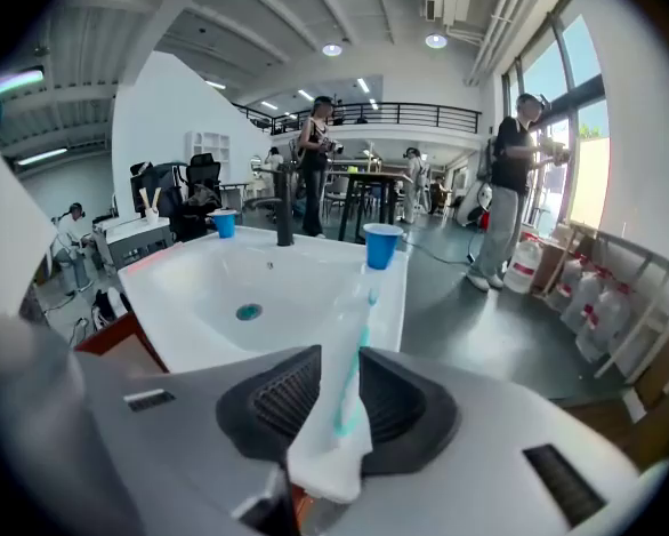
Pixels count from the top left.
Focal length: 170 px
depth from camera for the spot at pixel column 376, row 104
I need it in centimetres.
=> 389.5 cm.
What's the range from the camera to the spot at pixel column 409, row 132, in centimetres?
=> Approximately 399.9 cm.
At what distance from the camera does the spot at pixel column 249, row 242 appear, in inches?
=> I'd estimate 17.7 in.
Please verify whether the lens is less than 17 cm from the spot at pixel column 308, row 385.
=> Yes
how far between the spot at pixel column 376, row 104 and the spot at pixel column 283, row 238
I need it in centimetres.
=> Looks like 613.9 cm.
